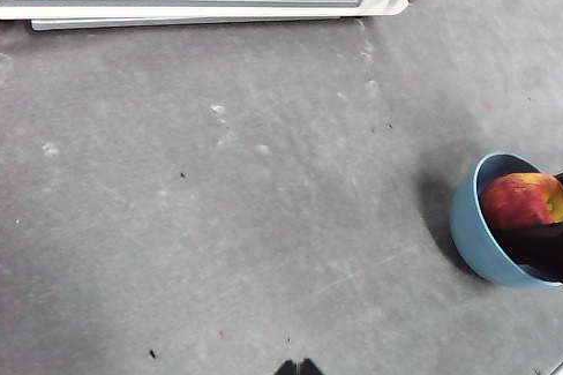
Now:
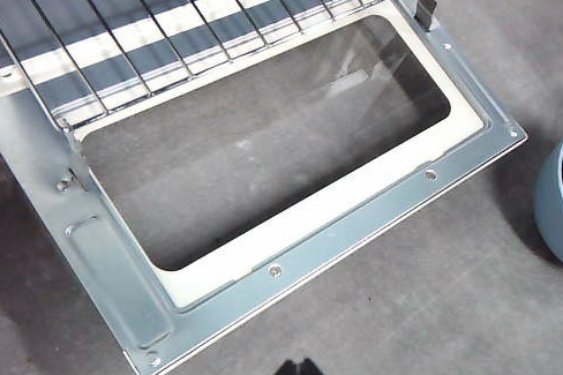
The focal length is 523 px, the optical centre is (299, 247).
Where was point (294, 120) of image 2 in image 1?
[264, 103]
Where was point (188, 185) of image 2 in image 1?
[164, 124]
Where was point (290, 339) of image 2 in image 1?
[234, 271]
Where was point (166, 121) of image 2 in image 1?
[154, 71]
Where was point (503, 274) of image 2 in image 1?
[419, 266]
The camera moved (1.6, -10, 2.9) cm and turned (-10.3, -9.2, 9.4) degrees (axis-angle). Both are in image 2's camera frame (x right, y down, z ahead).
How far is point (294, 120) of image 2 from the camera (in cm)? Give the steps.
Same point in image 1: (264, 103)
Lens distortion: small
Corrected for the turn = (264, 103) rotated by (10.3, 9.2, -9.4) degrees = (316, -3)
Parallax in y = -3 - 120 = -123 px
Pixels from centre = -3 - 247 = -250 px
Depth = (focal length × move down - pixels from centre × move ahead) / parallax = (523 × (-10) - (-250) × 2.9) / (-123) = (-5230 - (-725)) / (-123) = -4505 / (-123) = 36.6 cm
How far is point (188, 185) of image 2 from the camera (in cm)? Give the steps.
Same point in image 1: (164, 124)
Lens distortion: small
Corrected for the turn = (164, 124) rotated by (10.3, 9.2, -9.4) degrees = (219, 43)
Parallax in y = 43 - 185 = -142 px
Pixels from centre = 43 - 247 = -204 px
Depth = (focal length × move down - pixels from centre × move ahead) / parallax = (523 × (-10) - (-204) × 2.9) / (-142) = (-5230 - (-591.6)) / (-142) = -4638.4 / (-142) = 32.7 cm
